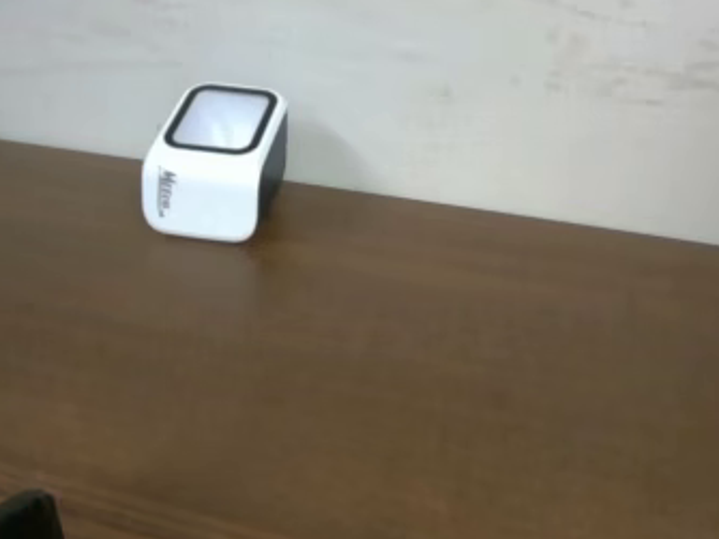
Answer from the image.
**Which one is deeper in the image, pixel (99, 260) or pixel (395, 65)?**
Pixel (395, 65).

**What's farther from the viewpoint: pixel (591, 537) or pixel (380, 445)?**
Pixel (380, 445).

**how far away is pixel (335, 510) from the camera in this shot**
32.3 cm.

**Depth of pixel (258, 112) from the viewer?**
57.1 cm.

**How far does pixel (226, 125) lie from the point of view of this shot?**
56.2 cm.

